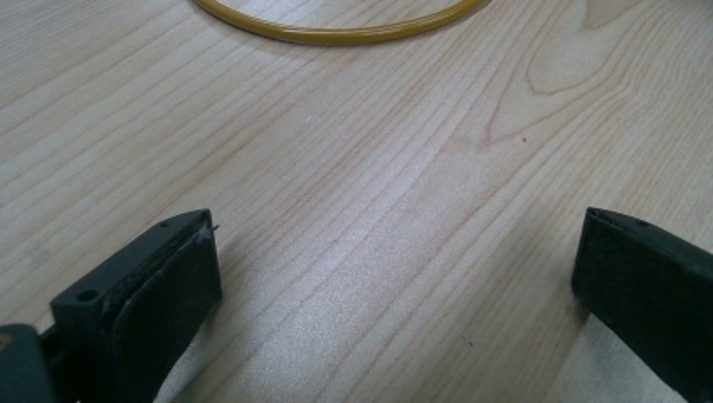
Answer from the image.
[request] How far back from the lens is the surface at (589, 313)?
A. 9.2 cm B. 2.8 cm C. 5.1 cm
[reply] A.
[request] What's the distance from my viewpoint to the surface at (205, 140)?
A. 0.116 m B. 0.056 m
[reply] A.
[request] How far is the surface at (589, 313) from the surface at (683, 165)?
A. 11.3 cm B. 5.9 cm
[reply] B.
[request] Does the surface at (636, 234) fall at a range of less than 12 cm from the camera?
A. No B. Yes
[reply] B.
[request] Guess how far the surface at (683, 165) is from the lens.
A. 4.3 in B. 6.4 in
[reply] A.
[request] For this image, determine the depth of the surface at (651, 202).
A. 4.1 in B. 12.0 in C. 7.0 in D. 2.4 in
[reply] A.
